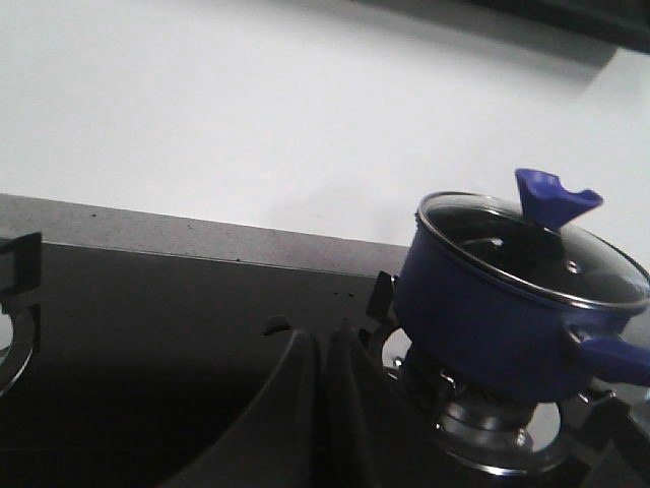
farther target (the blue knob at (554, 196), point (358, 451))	the blue knob at (554, 196)
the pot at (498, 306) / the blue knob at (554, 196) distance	8.3 cm
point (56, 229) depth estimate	51.1 cm
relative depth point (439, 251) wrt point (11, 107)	-15.8 cm
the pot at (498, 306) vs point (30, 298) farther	point (30, 298)
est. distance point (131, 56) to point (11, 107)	12.7 cm
